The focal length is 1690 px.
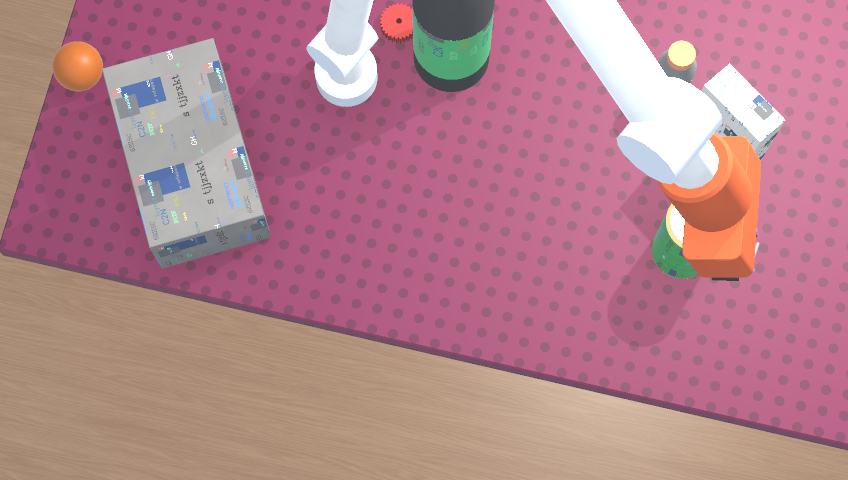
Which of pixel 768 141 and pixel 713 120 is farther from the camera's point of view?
pixel 768 141

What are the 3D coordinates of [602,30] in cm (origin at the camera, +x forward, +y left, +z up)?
(120.9, -12.8, 15.0)

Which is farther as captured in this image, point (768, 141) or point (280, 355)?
point (280, 355)

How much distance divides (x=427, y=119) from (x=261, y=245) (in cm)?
24.0

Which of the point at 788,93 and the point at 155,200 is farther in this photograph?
the point at 788,93

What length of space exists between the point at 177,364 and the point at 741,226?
1577 mm

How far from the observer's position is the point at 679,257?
1807mm

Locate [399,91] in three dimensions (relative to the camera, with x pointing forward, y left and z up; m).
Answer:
(1.947, 0.028, 0.171)

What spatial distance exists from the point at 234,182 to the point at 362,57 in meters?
0.197

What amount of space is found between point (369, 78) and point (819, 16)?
0.533 metres

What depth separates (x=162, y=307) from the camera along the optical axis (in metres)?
2.807

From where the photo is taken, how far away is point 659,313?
1.876 m

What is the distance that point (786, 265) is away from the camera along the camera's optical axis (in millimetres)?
1890

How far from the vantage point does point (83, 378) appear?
9.104ft

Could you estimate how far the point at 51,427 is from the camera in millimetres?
2753

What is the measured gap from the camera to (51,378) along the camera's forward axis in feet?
9.105

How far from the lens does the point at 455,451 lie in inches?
107.94
